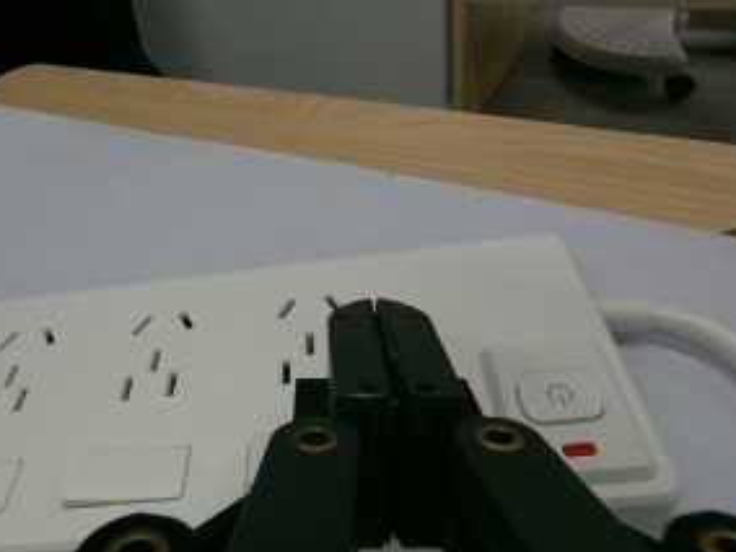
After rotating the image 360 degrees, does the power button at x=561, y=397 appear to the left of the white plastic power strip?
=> No
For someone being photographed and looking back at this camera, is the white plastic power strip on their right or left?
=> Right
